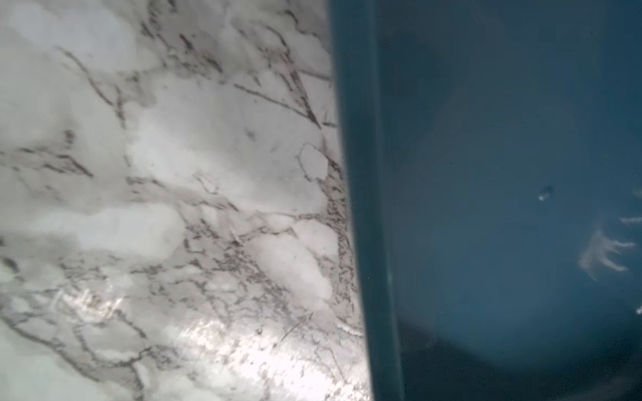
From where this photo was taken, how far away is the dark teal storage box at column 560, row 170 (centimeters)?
11.9 cm.

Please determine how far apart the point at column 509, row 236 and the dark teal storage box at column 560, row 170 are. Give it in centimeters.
2.7 cm.

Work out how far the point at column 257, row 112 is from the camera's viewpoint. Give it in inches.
4.2 in.

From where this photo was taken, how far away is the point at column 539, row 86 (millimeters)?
109 mm.

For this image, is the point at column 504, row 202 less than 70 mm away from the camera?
Nope.

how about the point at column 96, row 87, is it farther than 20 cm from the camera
Nope.

